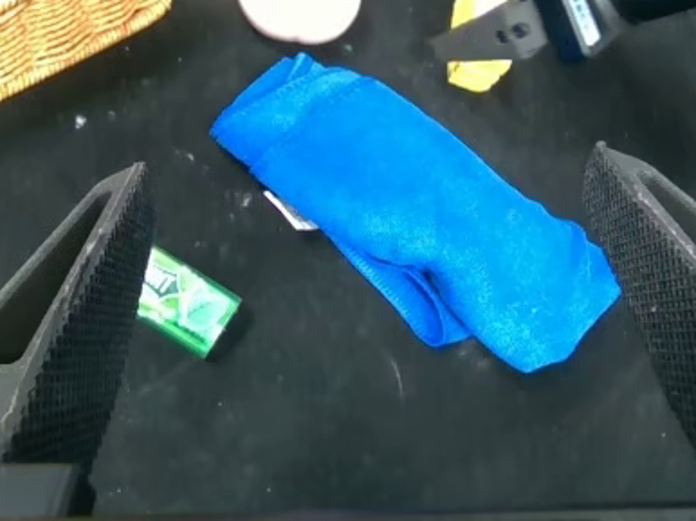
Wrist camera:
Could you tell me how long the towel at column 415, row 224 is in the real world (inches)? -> Around 7.8 inches.
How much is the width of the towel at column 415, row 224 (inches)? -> Around 3.3 inches.
